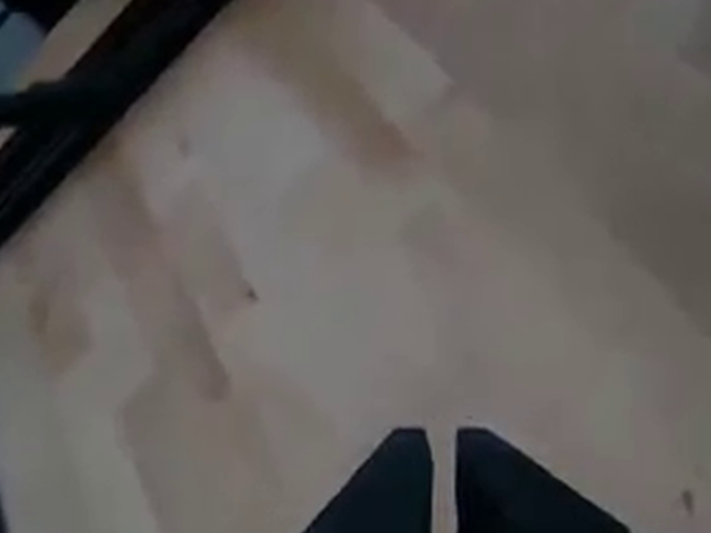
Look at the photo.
Input: Give the depth of the point at [72, 31] relative to the camera.
Output: Close to 75.5 cm.
Input: Say the depth of the point at [562, 204].
Output: Maybe 41.8 cm.
Input: How far does the camera sit from the point at [217, 483]?
Output: Roughly 46.6 cm.
Input: depth check: the point at [219, 171] beyond the point at [643, 176]? Yes or no?
Output: Yes.
Input: What is the distance between the camera and the point at [567, 470]?
Output: Roughly 36.1 cm.
Input: distance camera the point at [577, 290]
Output: Its depth is about 39.5 cm.
